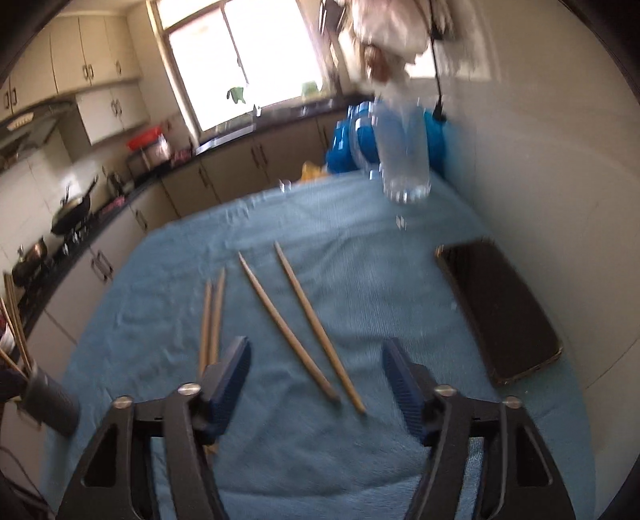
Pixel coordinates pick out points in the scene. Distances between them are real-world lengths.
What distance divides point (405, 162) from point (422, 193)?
0.188 feet

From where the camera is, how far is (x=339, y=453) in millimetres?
135

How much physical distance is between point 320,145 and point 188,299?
1.22 metres

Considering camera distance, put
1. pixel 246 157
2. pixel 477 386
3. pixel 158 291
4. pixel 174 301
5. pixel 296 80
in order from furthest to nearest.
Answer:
1. pixel 296 80
2. pixel 246 157
3. pixel 158 291
4. pixel 174 301
5. pixel 477 386

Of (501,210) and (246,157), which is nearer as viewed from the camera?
(501,210)

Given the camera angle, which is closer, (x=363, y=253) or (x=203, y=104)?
(x=363, y=253)

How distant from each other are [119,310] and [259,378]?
32.4cm

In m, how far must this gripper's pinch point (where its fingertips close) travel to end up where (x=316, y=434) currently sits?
0.08

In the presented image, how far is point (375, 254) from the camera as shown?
0.892ft

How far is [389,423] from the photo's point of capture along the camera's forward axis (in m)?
0.14

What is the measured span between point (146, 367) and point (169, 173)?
1537 millimetres

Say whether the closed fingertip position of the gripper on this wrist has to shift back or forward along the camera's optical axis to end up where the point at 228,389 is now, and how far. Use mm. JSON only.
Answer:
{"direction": "back", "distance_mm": 49}

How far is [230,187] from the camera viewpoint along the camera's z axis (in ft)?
4.60

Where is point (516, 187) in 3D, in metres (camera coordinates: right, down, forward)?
(0.332, -0.146, 0.285)

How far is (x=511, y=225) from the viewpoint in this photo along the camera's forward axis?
330 millimetres

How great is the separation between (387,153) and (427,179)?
75mm

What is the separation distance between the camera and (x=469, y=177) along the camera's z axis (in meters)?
0.44

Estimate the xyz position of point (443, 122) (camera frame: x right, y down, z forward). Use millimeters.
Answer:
(304, -364, 441)

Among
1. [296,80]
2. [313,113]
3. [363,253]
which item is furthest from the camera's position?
[296,80]

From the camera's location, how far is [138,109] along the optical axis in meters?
1.26

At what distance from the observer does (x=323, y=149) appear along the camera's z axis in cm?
125.3

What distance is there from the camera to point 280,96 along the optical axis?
1512 mm

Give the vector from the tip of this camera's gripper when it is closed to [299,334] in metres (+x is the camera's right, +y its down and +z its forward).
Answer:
(-0.016, 0.017, 0.089)

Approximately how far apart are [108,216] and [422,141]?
143.2 centimetres

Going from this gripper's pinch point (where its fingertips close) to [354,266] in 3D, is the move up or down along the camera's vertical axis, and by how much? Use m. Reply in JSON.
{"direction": "up", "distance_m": 0.047}

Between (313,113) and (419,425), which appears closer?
(419,425)

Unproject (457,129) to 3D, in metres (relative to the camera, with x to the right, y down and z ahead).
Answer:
(0.315, -0.327, 0.410)
